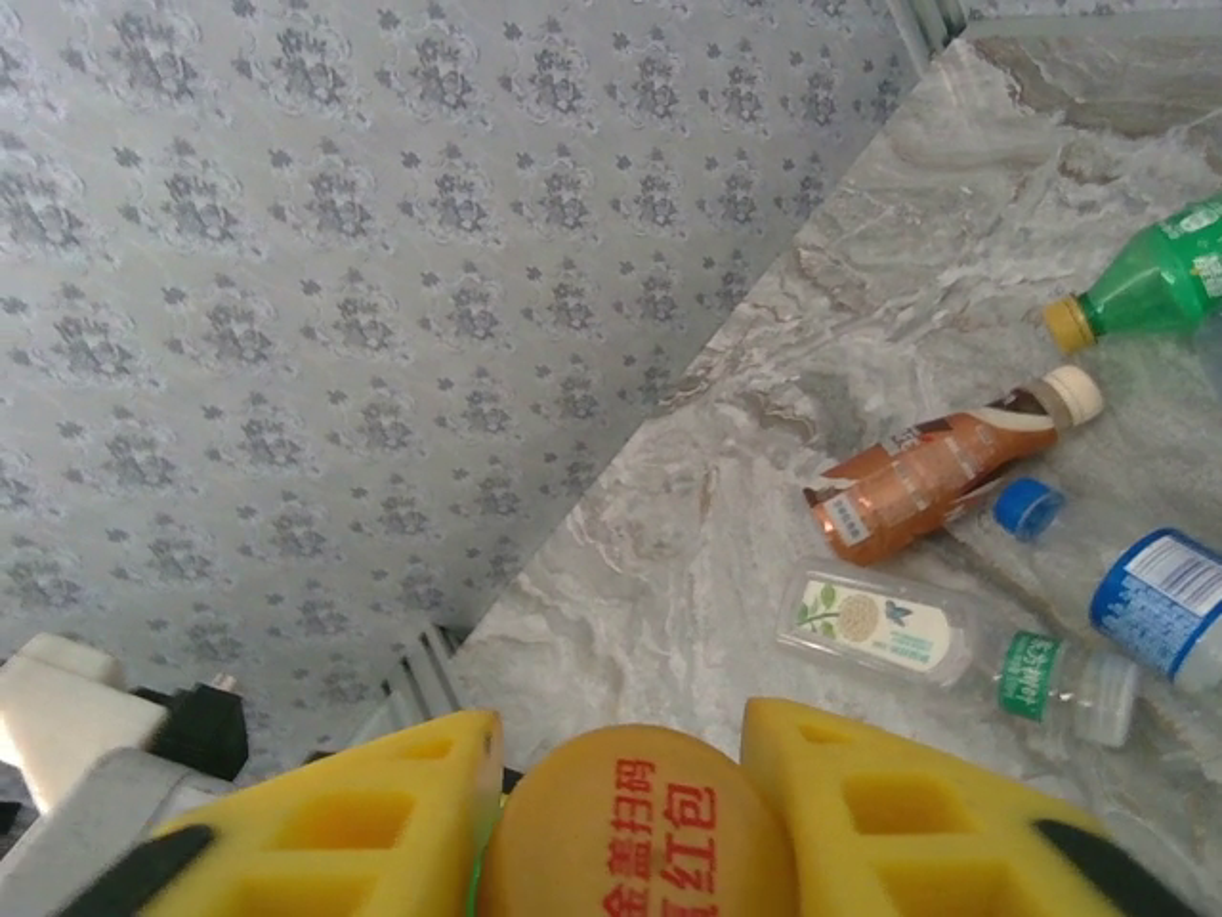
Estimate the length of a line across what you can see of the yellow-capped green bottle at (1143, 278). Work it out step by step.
Physical size: about 5.1 cm
Edges: (1126, 244), (1170, 331)
Size in pixels = sqrt((1170 - 1126)^2 + (331 - 244)^2) = 97 px
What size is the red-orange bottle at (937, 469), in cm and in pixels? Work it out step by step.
Physical size: about 16.2 cm
Edges: (824, 531), (1094, 385)
Size in pixels = sqrt((1094 - 824)^2 + (531 - 385)^2) = 307 px
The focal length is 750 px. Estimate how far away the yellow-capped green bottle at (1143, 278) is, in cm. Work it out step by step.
Depth = focal length * physical size / size in pixels = 750 * 5.1 / 97 = 39.4 cm
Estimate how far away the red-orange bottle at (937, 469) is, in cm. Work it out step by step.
Depth = focal length * physical size / size in pixels = 750 * 16.2 / 307 = 39.6 cm
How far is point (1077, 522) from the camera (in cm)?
38.9
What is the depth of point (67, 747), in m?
0.119
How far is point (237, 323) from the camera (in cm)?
52.0
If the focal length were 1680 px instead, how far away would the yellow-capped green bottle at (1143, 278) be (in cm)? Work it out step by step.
Depth = focal length * physical size / size in pixels = 1680 * 5.1 / 97 = 88.3 cm
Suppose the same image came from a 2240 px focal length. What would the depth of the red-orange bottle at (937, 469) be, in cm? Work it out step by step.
Depth = focal length * physical size / size in pixels = 2240 * 16.2 / 307 = 118.2 cm
